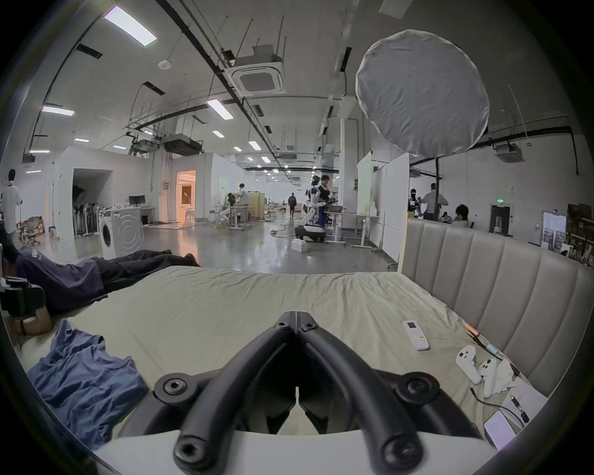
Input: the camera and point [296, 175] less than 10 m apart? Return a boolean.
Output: True
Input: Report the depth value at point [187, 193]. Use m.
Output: 6.626 m
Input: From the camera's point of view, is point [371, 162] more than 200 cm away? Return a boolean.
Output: True
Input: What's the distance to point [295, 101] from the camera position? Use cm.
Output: 533.6 cm
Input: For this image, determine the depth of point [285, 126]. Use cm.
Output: 686.7 cm
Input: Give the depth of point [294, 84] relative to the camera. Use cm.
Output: 432.6 cm
